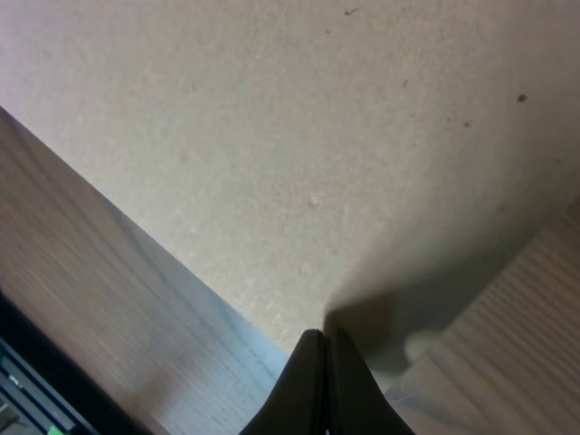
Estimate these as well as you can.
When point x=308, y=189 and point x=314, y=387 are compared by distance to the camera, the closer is point x=314, y=387.
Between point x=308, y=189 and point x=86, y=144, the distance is 2.7 inches.
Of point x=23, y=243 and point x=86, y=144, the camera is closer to point x=86, y=144.
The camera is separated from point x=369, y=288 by 3.6 inches.
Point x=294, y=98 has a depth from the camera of 3.5 inches.
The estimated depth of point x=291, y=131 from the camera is 3.5 inches.
